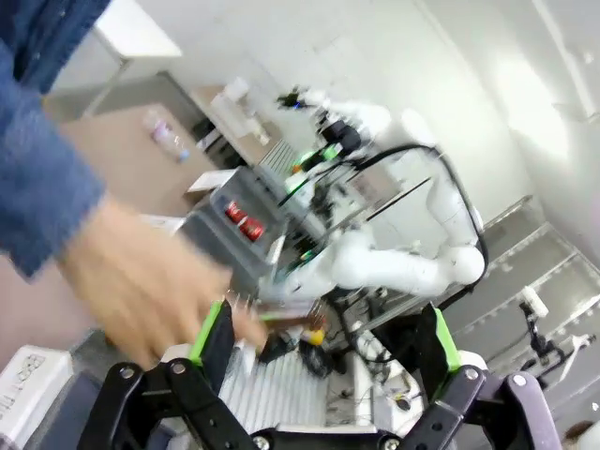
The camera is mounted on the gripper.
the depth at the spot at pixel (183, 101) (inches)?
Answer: Depth: 131.8 in.
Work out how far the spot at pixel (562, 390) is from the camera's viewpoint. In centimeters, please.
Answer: The depth is 181.5 cm.
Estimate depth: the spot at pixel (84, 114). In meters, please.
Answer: The spot at pixel (84, 114) sits about 1.368 m away.
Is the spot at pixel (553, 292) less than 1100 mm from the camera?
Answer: No.
